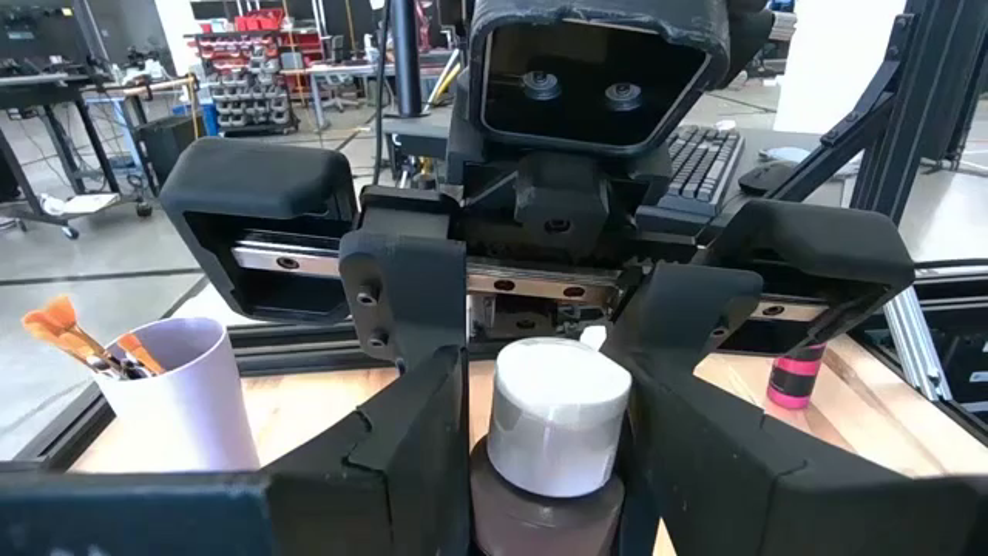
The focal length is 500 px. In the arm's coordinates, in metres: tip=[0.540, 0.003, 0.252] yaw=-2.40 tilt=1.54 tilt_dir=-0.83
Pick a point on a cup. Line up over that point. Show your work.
Cup: at (179, 410)
Going straight down, the gripper lands at: (544, 369)
Gap right in the picture ≈ -0.215 m
Gap up in the picture ≈ 0.159 m, after correcting for the viewing angle (in raw pixels, the point is below the landing spot)
Picture right, in the arm's axes = (cos(yaw), sin(yaw)) = (cos(-2.40), sin(-2.40)) = (-0.737, -0.675)
Picture up, in the arm's axes = (-sin(yaw), cos(yaw)) = (0.675, -0.737)
Move = gap right × picture right + gap up × picture up = -0.215 × (-0.737, -0.675) + 0.159 × (0.675, -0.737) = (0.266, 0.028) m
New position = tip + move = (0.540, 0.003) + (0.266, 0.028) = (0.806, 0.031) m
Distance to move = √(0.266² + 0.028²) = 0.267 m
Lined up before the move (within 0.02 m)? 0.267 ≥ 0.02, so no
